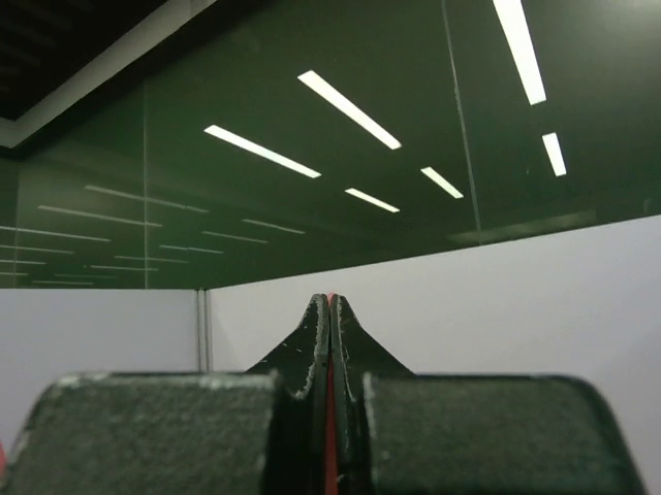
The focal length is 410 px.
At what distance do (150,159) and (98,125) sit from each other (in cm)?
47.6

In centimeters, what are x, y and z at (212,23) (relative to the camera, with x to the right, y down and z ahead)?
(-43.6, -81.6, 142.8)

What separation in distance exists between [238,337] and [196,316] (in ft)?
0.481

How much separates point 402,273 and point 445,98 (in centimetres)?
42.0

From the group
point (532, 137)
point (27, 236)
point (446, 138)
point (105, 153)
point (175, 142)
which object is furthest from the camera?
point (27, 236)

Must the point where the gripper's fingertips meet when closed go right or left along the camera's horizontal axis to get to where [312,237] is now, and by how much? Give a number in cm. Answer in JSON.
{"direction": "left", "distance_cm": 6.1}

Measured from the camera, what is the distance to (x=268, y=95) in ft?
4.128

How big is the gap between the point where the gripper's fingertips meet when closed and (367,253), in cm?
88.1

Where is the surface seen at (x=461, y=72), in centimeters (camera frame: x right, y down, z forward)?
(27.4, -38.9, 87.0)

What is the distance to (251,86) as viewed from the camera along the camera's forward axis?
51.31 inches

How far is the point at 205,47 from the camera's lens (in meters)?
1.446

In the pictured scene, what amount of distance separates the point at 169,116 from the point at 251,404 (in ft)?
5.677

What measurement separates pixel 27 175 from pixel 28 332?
194.0cm

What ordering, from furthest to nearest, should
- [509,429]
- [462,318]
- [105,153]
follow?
[105,153]
[462,318]
[509,429]

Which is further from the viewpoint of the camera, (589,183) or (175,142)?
(175,142)

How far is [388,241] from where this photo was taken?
3.239ft

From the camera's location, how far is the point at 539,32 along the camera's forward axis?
775 mm

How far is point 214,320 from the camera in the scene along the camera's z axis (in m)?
1.061

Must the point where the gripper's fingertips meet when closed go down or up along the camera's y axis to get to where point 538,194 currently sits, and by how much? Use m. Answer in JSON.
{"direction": "up", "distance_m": 0.129}

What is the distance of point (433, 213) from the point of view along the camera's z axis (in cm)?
91.4

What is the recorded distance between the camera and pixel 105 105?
1.823 meters

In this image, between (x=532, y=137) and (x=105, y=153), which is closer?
(x=532, y=137)

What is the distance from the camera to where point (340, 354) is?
0.091 metres

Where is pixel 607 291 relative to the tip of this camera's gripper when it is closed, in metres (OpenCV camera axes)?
(0.405, 0.039, 0.442)

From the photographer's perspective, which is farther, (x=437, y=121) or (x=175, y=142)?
(x=175, y=142)

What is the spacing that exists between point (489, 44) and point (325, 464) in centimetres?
94.9

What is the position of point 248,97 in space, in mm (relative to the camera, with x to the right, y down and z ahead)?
(-280, -502, 1308)
